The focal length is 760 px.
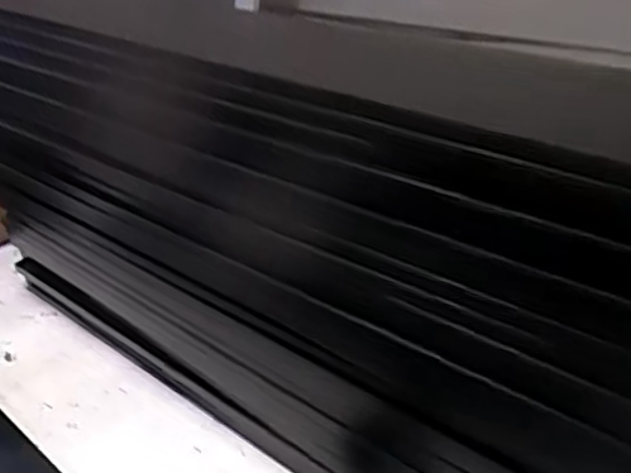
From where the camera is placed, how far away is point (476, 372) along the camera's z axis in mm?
409

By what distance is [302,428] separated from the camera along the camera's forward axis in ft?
1.888

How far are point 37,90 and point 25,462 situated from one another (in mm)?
334

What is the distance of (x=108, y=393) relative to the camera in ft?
2.434

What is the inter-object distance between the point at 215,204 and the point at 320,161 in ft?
0.351

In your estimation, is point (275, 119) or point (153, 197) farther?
point (153, 197)

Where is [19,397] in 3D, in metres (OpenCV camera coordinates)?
(-0.298, 0.162, 0.735)

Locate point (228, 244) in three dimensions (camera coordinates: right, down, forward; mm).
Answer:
(-62, 6, 534)

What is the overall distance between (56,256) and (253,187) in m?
0.389

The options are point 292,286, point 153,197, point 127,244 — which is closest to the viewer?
point 292,286

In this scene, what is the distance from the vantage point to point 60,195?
2.297 feet

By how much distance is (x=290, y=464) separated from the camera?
2.042ft

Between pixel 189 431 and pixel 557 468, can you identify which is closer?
pixel 557 468

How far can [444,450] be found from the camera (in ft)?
1.524

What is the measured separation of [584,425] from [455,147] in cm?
14.9

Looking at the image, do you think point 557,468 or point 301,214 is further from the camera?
point 301,214

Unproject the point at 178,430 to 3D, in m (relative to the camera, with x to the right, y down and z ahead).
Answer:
(-0.126, 0.179, 0.679)

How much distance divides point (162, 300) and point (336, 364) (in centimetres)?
21.5

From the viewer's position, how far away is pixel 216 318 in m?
0.606

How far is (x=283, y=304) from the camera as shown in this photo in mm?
518

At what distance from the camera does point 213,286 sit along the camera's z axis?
1.903 ft

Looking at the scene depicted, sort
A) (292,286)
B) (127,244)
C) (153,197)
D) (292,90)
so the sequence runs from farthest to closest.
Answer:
(127,244) > (153,197) > (292,286) > (292,90)

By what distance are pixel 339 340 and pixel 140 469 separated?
0.863 ft
